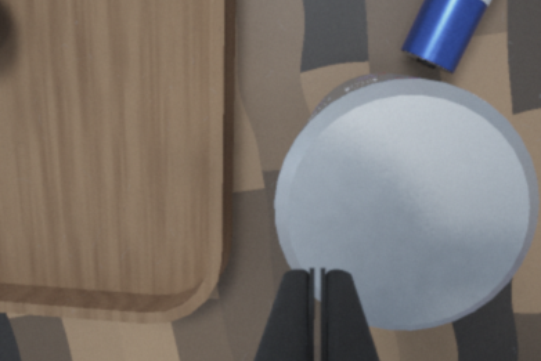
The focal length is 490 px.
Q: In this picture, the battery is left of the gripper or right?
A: right
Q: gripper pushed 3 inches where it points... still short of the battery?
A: yes
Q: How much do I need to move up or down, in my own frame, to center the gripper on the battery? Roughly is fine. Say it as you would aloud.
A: one inch up
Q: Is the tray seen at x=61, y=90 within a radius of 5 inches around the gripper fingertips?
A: no
